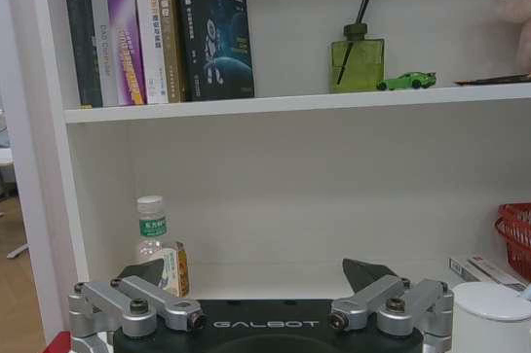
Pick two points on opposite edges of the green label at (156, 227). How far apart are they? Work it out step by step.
Real span ≈ 3.6 cm
Edges: (141, 229), (166, 226)
Span in pixels = √((166 − 141)² + (229 − 226)²) = 25 px
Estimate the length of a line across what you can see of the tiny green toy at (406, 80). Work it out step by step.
Real span ≈ 7.4 cm
Edges: (380, 82), (435, 79)
Span in pixels = √((435 − 380)² + (82 − 79)²) = 55 px
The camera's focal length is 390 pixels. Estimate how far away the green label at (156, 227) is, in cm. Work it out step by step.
Distance from the camera = focal length × real span / span in pixels = 390 × 3.6 / 25 = 56.2 cm
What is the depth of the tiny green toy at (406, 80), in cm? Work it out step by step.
Distance from the camera = focal length × real span / span in pixels = 390 × 7.4 / 55 = 52.5 cm
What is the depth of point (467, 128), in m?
0.687
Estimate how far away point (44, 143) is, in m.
0.757
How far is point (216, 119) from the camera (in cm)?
71.6
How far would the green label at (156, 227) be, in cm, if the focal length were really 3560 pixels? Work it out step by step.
Distance from the camera = focal length × real span / span in pixels = 3560 × 3.6 / 25 = 512.6 cm
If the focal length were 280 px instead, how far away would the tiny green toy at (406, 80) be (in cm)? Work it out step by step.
Distance from the camera = focal length × real span / span in pixels = 280 × 7.4 / 55 = 37.7 cm
